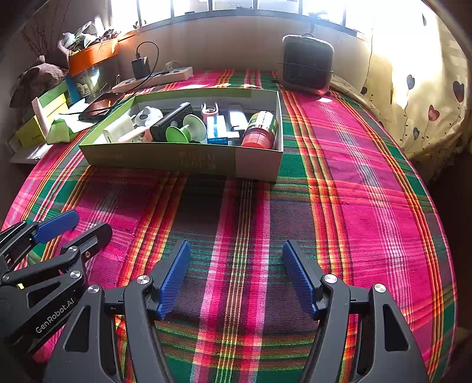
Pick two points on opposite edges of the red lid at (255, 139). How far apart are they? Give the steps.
Physical size ≈ 2.8 cm
Edges: (243, 138), (273, 141)
Apparent size = √((273 − 243)² + (141 − 138)²) = 30 px
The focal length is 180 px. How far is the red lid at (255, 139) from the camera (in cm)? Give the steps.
Depth = focal length × physical size ÷ apparent size = 180 × 2.8 ÷ 30 = 16.8 cm
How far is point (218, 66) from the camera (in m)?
0.474
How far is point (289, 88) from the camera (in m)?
0.333
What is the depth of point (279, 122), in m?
0.175
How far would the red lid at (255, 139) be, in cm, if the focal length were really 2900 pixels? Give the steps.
Depth = focal length × physical size ÷ apparent size = 2900 × 2.8 ÷ 30 = 270.7 cm
